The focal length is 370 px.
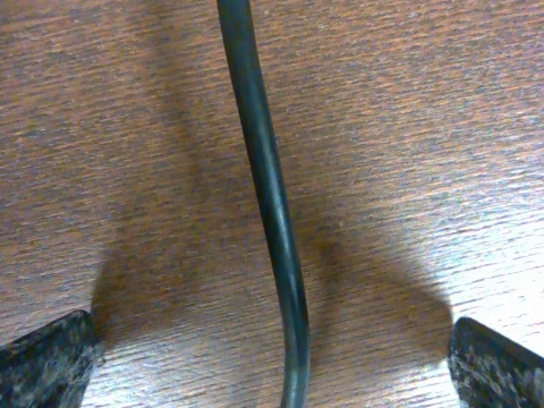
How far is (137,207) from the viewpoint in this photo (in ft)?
0.312

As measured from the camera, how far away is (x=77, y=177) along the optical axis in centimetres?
9.5

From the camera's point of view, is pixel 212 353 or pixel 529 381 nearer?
pixel 529 381

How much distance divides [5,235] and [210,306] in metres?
0.057

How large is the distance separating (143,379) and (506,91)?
12.1 cm

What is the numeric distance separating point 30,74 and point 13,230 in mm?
40

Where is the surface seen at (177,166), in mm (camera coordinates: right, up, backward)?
(-24, 10, -94)

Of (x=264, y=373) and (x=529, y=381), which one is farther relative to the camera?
(x=264, y=373)

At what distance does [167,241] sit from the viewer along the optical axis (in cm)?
9.6

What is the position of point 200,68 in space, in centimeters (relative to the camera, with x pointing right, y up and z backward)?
(-1.8, 3.3, -9.0)

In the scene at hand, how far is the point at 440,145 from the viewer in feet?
0.299

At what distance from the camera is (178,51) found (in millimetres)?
90

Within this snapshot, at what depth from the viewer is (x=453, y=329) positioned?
9.5cm

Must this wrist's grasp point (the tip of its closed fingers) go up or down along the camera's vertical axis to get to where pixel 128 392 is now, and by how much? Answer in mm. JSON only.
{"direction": "down", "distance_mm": 18}

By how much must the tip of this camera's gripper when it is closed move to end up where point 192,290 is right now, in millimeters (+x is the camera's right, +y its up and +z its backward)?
(-22, 11, -2)

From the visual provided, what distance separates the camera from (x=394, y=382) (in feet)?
0.326

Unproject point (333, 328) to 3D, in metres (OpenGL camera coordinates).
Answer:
(0.017, -0.033, -0.098)

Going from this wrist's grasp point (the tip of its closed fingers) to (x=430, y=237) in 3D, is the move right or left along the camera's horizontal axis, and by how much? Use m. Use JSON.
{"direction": "right", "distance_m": 0.040}

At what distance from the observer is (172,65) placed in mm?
90

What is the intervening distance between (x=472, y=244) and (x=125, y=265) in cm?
9.1

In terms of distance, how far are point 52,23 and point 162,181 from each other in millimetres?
46

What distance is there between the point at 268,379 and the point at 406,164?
68mm

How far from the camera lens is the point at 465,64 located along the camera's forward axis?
8.9 cm

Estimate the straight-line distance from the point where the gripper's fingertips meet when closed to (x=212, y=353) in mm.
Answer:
19
